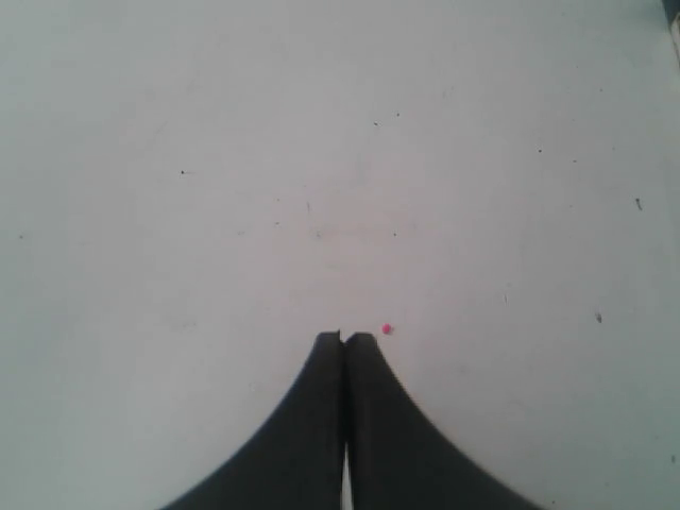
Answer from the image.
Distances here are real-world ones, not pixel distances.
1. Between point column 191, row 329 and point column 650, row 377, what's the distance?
about 0.183 m
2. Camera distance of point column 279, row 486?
about 0.063 m
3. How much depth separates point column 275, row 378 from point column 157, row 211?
about 0.038 m
